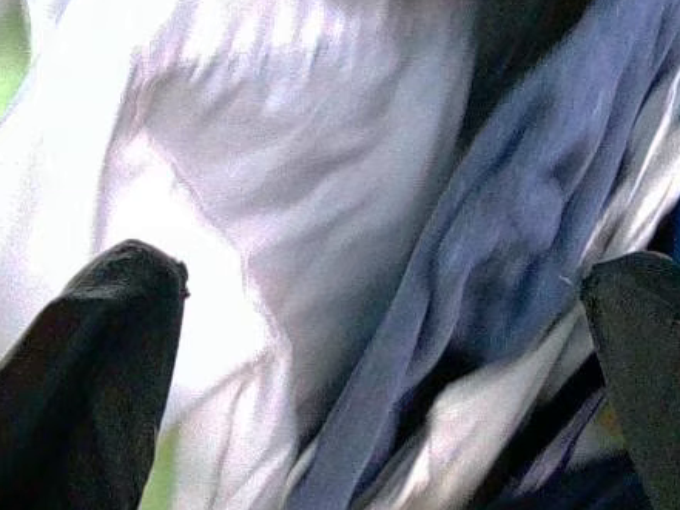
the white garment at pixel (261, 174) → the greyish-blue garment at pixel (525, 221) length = 0.12 meters
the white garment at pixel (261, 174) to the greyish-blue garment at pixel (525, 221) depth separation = 0.08 meters
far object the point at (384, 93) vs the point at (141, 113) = the point at (384, 93)
